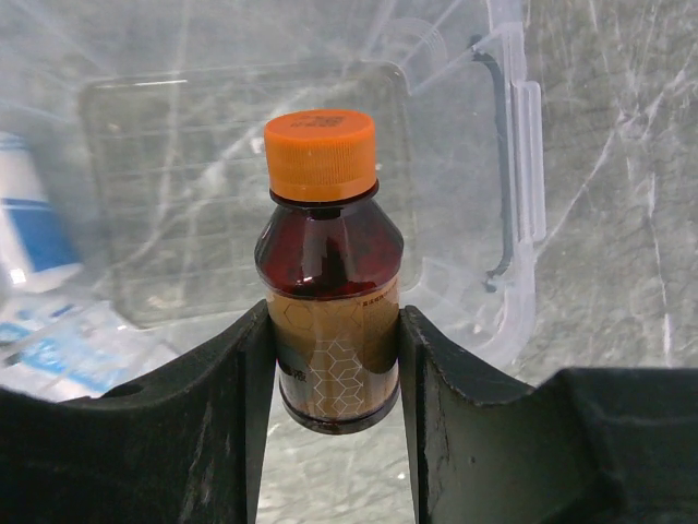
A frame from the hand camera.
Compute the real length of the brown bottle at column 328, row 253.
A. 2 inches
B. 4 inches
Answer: B. 4 inches
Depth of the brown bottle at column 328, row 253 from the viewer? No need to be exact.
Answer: 4 inches.
